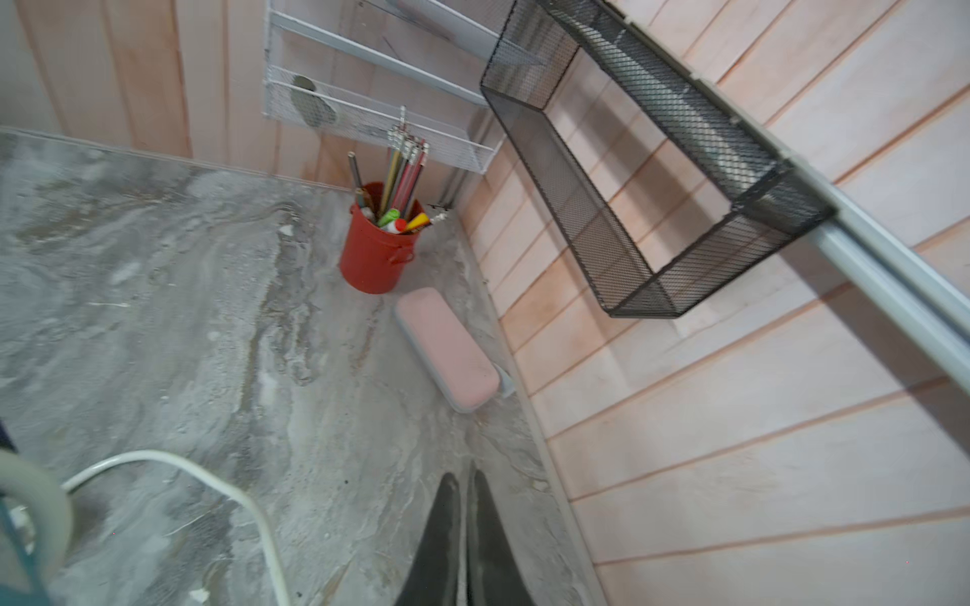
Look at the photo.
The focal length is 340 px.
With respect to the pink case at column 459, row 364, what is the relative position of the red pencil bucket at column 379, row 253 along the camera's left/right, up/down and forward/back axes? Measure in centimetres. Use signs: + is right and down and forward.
-10.3, -13.4, -0.6

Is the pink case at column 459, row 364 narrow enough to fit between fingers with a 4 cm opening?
No

